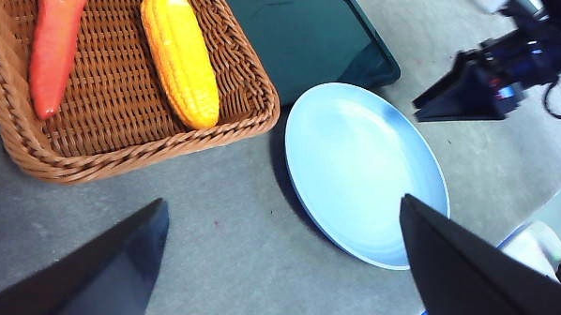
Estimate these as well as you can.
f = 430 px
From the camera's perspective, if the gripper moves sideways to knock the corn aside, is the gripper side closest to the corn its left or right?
left
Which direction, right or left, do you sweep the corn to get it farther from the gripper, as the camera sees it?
left
